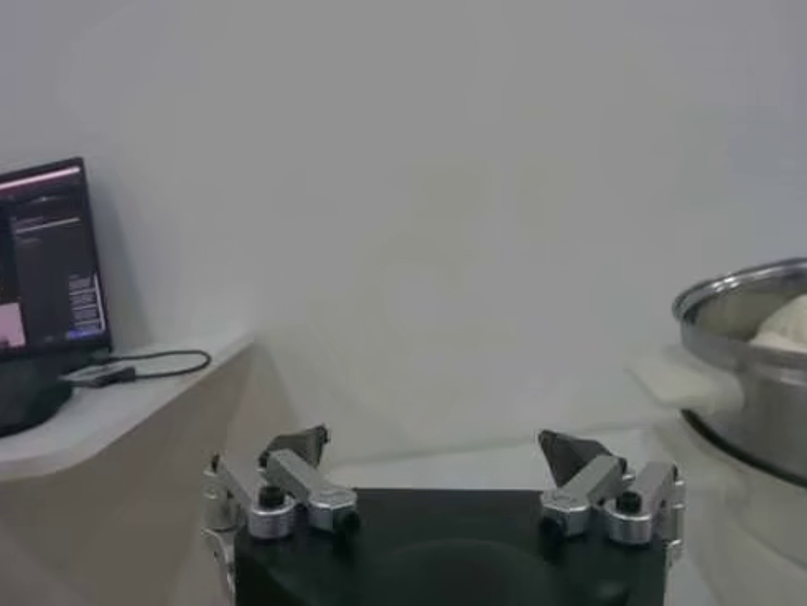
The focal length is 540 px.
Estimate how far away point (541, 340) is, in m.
0.681
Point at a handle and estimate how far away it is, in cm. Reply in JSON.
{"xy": [684, 384], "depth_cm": 32.6}
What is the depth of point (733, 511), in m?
0.343
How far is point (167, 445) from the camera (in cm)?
77.7
